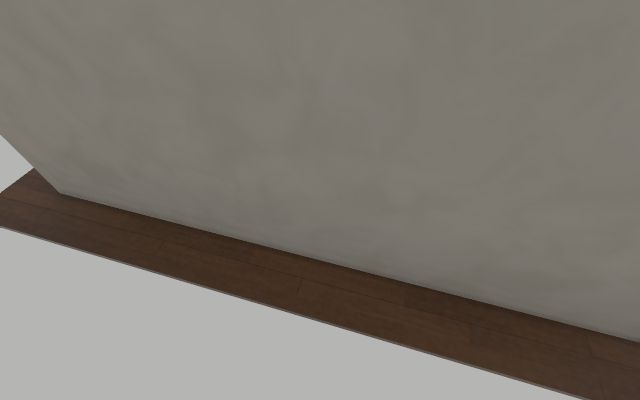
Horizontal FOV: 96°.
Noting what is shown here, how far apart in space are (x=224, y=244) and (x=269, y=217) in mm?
604

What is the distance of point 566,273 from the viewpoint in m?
1.617

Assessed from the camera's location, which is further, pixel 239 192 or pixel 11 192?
pixel 11 192

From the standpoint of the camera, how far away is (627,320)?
177.9 cm

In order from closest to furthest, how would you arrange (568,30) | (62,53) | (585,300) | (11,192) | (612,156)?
1. (568,30)
2. (612,156)
3. (62,53)
4. (585,300)
5. (11,192)

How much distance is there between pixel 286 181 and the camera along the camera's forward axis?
1696mm

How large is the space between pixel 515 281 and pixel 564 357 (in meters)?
0.618

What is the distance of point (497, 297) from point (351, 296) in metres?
0.995

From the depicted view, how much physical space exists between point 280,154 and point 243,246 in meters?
1.116

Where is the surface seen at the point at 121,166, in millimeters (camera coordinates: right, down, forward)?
(-1420, -240, 2077)

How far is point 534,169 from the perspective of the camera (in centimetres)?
120.1

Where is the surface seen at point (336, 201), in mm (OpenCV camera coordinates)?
(97, 9, 1705)

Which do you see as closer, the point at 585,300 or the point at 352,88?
the point at 352,88

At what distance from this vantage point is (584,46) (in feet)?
2.823

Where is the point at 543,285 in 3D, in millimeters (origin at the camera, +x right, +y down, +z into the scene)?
(1349, 516, 1752)

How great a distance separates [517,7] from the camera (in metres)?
0.837

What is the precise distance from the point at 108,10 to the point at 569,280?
8.689 ft

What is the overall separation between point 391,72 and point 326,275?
156.3 centimetres

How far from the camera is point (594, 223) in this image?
4.322ft

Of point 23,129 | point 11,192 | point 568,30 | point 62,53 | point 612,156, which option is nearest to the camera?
point 568,30

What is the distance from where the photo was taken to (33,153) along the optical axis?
7.536 feet

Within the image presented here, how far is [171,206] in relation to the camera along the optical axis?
2316 mm

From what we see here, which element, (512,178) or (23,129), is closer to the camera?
(512,178)
